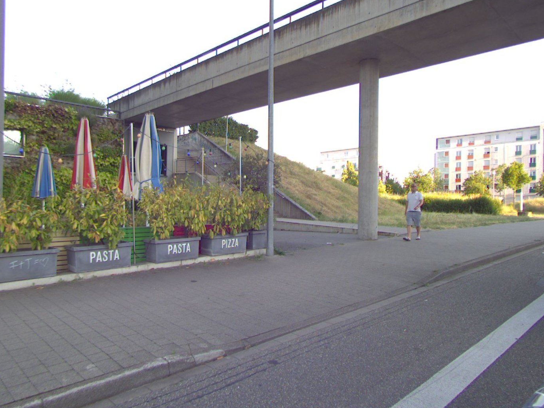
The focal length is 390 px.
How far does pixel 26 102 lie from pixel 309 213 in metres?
14.6

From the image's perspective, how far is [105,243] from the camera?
634 cm

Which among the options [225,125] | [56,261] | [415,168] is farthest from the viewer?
[415,168]

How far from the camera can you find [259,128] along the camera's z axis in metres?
32.2

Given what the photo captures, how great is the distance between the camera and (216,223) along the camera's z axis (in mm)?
8620

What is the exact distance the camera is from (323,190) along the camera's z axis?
26.8 metres

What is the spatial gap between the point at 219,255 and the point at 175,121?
1541cm

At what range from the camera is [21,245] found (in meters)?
5.86

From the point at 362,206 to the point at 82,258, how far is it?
8.96m

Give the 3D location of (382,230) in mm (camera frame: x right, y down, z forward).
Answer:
(3854, 894, 14288)

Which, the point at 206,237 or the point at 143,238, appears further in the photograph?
the point at 206,237

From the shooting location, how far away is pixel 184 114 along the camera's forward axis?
20.1 m

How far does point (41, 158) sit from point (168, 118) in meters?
7.83

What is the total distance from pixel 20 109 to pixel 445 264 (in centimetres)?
1823

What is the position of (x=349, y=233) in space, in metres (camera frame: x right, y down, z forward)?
(2.75, 1.00, 14.53)

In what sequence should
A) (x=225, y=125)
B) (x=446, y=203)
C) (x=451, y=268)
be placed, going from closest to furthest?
1. (x=451, y=268)
2. (x=225, y=125)
3. (x=446, y=203)

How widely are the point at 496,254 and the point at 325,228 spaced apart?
684cm

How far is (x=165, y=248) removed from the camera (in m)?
7.19

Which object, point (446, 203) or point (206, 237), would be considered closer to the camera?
point (206, 237)

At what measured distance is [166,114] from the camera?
2021cm

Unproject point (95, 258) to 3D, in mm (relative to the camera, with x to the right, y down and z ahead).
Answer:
(-2899, 861, 6223)

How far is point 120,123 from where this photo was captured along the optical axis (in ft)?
68.0

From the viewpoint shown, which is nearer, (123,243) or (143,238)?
(123,243)
